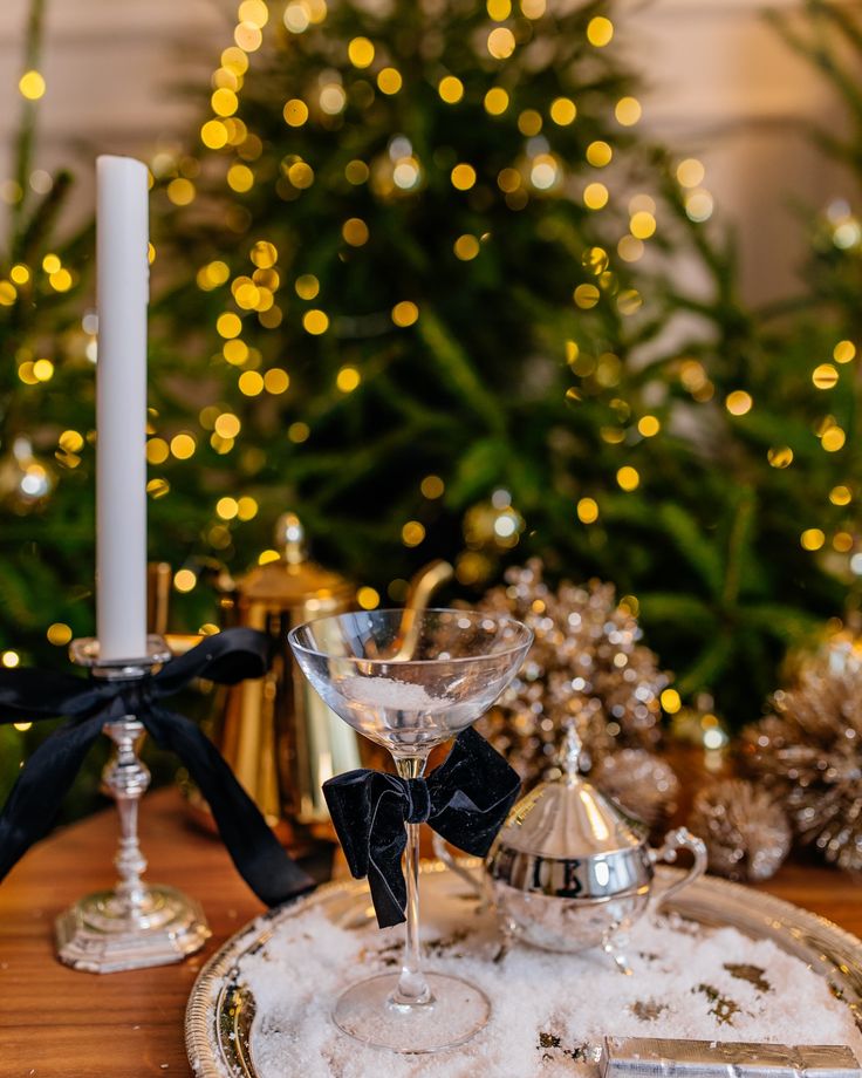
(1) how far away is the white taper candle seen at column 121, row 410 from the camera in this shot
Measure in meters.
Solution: 0.714m
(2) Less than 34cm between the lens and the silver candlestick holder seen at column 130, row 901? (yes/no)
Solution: no
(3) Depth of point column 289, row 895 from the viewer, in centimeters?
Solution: 75.5cm
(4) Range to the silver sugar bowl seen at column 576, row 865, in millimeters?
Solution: 700mm
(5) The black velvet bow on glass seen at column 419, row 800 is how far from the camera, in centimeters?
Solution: 66.7cm
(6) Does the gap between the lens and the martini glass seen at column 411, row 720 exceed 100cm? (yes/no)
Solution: no
